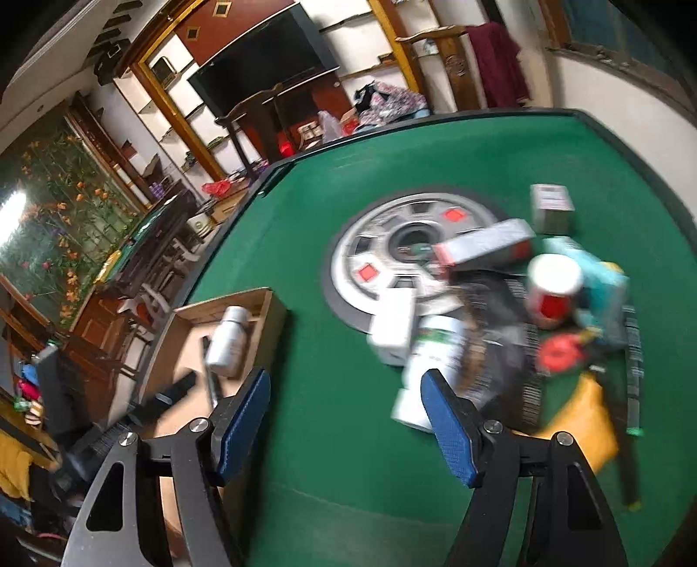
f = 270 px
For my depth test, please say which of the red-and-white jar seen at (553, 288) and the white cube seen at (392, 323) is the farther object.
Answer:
white cube
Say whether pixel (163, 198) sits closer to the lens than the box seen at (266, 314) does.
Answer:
No.
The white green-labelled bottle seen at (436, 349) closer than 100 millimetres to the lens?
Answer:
No.
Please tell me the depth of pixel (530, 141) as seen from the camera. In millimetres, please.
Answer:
314
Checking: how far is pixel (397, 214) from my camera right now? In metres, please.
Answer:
0.322
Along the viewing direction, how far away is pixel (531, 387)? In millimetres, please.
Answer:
135
